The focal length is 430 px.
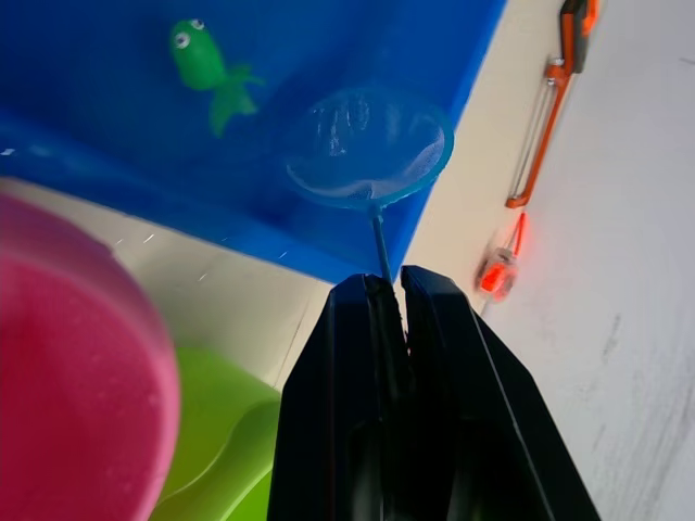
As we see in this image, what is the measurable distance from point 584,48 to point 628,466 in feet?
1.763

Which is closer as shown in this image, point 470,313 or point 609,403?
point 470,313

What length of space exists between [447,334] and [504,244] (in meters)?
0.583

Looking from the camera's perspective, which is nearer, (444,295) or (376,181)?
(444,295)

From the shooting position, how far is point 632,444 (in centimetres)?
53.8

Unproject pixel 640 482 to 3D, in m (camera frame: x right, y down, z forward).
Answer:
(0.369, 0.284, 0.527)

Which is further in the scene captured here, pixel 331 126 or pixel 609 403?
pixel 609 403

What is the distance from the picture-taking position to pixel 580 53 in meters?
0.532

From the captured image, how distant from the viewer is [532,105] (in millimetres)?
522

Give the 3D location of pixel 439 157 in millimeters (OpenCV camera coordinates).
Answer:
(38, -41, 177)

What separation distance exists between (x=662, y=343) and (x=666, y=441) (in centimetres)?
12.0

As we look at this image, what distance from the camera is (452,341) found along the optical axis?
0.066 meters

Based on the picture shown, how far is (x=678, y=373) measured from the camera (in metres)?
0.525

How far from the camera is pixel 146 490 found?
4.91 inches

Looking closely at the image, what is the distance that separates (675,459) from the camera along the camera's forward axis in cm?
51.3

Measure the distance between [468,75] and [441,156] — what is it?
84 millimetres

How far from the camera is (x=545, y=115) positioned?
1.875ft
